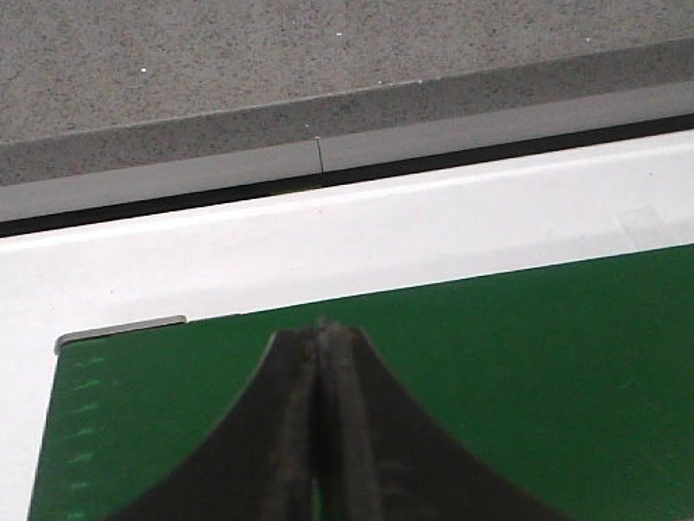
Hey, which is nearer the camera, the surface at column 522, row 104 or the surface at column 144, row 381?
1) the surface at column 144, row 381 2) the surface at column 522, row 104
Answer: 1)
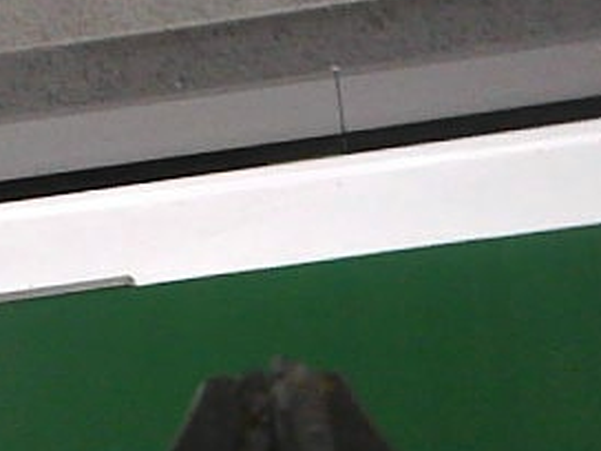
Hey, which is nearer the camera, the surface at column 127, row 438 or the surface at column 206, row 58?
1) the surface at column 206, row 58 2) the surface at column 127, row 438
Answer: 2)
